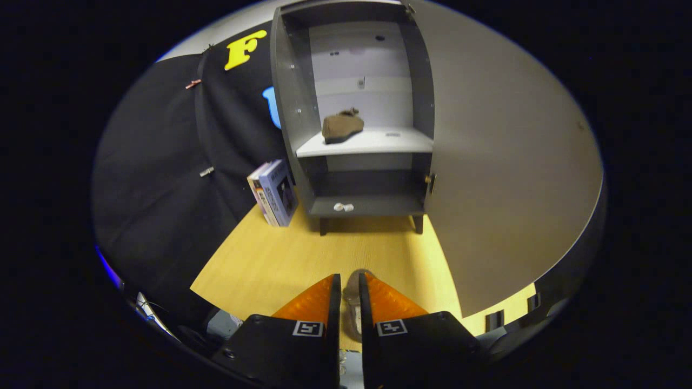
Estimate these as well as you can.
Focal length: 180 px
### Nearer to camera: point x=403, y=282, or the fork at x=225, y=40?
No fork visible.

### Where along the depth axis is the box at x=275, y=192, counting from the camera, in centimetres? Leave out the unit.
24.9

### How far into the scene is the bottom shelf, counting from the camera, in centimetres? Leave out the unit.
22.3

